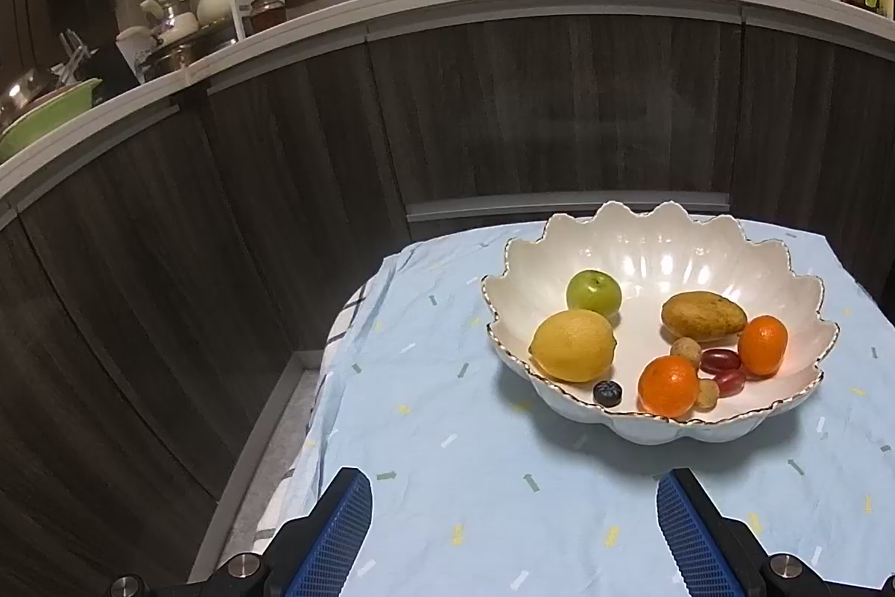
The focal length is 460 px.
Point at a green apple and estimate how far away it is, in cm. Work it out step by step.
Pixel: (594, 292)
Endpoints: (567, 285), (621, 300)
Apparent span = √((621 − 567)² + (300 − 285)²) = 56 px
Physical span ≈ 4.8 cm
Depth = focal length × physical span ÷ apparent span = 460 × 4.8 ÷ 56 = 39.4 cm
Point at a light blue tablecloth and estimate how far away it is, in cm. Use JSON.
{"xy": [519, 554], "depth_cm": 26.1}
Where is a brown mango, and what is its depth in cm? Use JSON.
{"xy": [703, 316], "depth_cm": 35.0}
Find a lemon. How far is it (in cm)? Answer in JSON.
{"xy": [574, 344], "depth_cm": 33.1}
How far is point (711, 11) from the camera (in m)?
0.498
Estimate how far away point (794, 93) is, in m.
0.562
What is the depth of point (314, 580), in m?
0.075
